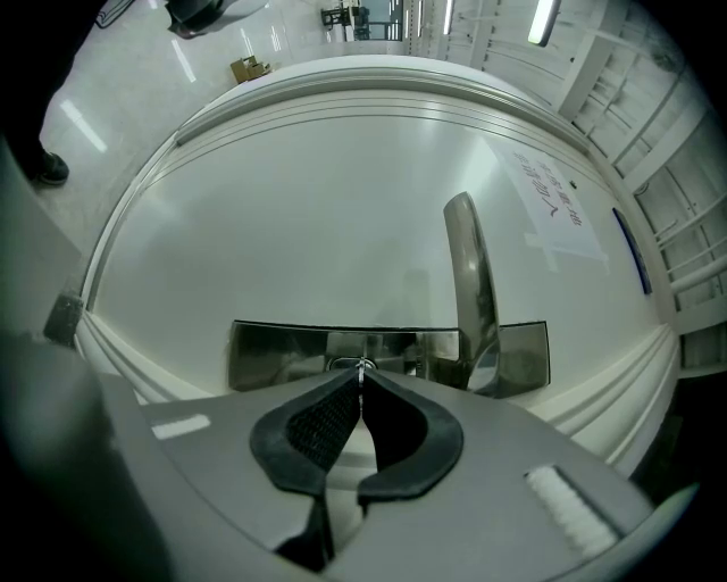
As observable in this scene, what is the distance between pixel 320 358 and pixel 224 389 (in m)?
0.110

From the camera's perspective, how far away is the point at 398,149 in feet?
0.770

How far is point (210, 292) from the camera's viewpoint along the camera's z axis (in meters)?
0.163

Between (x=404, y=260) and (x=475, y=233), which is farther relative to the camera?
(x=404, y=260)

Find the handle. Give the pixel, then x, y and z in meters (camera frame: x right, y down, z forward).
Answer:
(468, 283), at (0.065, -0.001, 0.097)

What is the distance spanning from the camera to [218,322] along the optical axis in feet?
0.496

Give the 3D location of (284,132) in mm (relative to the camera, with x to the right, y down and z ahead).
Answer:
(-173, -334, 283)

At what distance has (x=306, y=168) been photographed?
226 mm

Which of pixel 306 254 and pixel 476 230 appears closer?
pixel 476 230

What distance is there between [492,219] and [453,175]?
0.088 meters

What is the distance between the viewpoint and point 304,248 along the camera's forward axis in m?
0.177

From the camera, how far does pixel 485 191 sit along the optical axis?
7.92 inches

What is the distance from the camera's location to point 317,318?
150 mm

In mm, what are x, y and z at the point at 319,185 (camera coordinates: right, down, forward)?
(-59, -134, 209)

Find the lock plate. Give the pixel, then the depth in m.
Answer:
(285, 354), 0.136 m

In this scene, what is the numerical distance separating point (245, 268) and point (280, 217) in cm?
7.5

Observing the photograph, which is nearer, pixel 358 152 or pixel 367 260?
pixel 367 260

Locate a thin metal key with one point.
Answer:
(364, 366)

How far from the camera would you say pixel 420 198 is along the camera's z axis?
196 millimetres

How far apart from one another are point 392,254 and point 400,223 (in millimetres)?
41
